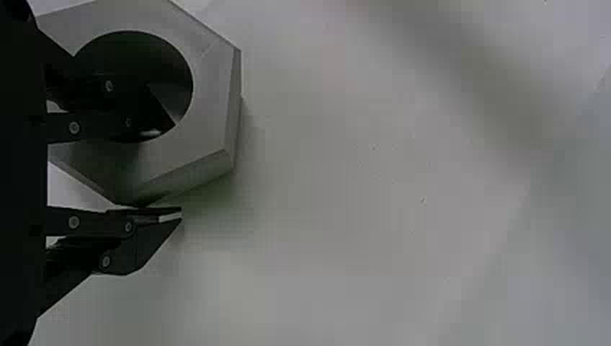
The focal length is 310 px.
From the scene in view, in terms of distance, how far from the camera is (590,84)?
0.798ft

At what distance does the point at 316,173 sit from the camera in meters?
0.193

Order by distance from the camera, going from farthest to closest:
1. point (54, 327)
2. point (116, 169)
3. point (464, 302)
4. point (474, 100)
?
point (474, 100) → point (464, 302) → point (54, 327) → point (116, 169)

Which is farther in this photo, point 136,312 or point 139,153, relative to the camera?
point 136,312

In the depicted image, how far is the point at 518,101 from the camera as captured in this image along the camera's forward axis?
0.752 ft

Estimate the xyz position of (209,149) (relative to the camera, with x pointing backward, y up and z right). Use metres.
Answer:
(-0.129, 0.011, -0.040)

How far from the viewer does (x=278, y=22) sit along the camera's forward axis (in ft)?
0.698

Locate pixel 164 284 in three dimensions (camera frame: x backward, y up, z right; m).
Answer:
(-0.166, -0.058, -0.076)

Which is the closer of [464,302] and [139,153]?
[139,153]

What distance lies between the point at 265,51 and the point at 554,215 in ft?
0.745

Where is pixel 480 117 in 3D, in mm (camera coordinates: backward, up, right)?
(-221, 42, 124)

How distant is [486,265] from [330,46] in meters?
0.178

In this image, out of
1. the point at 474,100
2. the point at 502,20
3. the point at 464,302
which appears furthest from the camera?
the point at 502,20

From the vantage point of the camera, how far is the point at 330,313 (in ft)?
0.578

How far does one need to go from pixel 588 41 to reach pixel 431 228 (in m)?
0.217

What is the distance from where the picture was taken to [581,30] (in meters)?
0.254

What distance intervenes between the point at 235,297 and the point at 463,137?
0.181 metres

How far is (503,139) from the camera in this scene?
220 mm

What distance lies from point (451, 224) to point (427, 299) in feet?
0.164

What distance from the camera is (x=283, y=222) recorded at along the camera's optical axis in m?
0.184

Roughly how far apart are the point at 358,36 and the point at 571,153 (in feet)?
0.586

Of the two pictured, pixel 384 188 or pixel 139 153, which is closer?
pixel 139 153

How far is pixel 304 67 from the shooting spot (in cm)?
20.8
